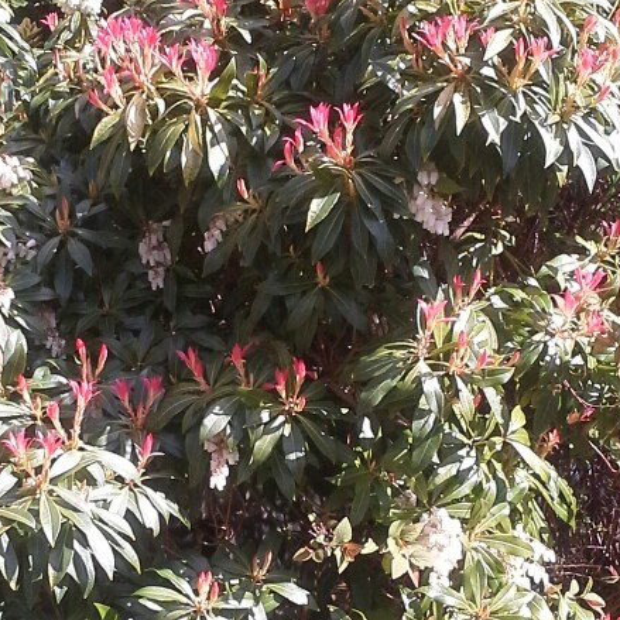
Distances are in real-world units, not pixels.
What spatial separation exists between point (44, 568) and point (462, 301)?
96 centimetres

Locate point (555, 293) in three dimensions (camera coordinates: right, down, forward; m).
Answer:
(0.54, -0.04, 2.62)

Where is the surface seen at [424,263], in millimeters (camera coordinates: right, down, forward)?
(234, -96, 2414)

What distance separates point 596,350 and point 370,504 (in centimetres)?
54

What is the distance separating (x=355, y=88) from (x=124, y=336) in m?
0.71

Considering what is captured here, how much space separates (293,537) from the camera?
2569 millimetres

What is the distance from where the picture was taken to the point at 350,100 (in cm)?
239

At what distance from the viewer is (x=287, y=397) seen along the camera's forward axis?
2.24 m

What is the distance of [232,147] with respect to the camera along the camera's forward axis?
2239 millimetres

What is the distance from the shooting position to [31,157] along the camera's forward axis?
2.58 metres

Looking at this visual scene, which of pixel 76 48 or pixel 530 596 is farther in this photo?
pixel 76 48

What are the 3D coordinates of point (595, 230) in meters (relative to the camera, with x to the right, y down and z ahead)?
(0.74, -0.21, 3.08)

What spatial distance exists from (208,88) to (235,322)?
1.69 ft

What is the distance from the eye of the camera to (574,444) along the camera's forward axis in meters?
2.76

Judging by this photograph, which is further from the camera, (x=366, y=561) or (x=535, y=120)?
(x=366, y=561)

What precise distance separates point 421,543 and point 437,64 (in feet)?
2.98

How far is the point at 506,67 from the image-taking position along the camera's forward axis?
7.16 ft

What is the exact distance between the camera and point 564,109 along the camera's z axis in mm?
2170

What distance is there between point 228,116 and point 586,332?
0.82 metres

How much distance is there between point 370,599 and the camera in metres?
2.52

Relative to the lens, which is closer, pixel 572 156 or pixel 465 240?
pixel 572 156
